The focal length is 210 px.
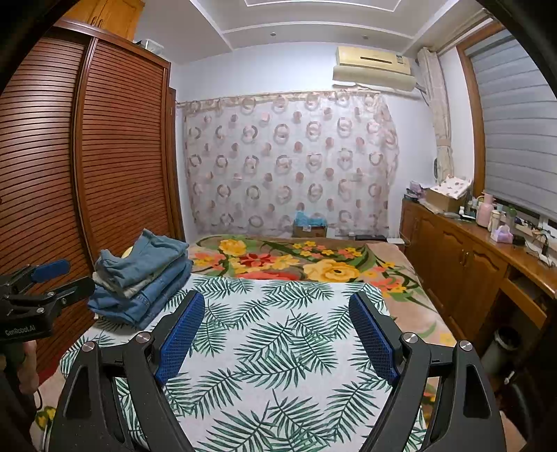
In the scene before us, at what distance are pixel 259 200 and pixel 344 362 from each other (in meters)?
1.97

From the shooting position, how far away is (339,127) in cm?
181.4

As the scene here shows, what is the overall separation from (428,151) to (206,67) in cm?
250.0

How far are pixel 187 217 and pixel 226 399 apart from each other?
2.26 metres

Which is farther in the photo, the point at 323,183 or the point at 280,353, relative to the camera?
the point at 323,183

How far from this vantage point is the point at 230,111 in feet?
6.23

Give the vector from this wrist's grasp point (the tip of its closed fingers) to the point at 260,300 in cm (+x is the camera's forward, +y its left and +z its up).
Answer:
(35.5, 3.9, -10.2)

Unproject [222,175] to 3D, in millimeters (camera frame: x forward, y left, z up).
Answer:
(2137, 556, 653)

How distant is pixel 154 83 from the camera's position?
0.93 meters

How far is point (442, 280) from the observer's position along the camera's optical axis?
1.21 m

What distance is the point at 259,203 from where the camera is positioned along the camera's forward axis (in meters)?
2.18

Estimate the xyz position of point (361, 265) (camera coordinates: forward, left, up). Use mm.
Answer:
(1177, -482, -145)

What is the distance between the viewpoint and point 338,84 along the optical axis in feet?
5.46

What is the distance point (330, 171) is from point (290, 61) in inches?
48.36

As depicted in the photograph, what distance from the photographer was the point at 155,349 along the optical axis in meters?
0.07

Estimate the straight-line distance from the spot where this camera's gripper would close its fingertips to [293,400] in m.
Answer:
0.22

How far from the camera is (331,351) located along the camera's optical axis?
33.3 centimetres

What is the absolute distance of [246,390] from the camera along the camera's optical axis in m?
0.26

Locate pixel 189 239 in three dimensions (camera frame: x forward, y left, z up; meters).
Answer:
(2.298, 0.962, 0.003)

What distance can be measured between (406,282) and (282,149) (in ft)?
5.26

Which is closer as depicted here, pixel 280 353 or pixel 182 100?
pixel 280 353

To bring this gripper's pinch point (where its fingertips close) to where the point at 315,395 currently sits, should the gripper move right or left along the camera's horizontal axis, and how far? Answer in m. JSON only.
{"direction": "right", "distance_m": 0.054}

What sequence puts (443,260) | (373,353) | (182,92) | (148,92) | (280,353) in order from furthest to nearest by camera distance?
(182,92), (443,260), (148,92), (280,353), (373,353)

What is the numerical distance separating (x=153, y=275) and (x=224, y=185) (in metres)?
1.84

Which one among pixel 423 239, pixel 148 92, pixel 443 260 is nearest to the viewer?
pixel 148 92

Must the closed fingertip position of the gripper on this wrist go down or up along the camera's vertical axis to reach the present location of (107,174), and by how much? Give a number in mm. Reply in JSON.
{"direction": "up", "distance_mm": 341}

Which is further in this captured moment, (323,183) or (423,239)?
(323,183)
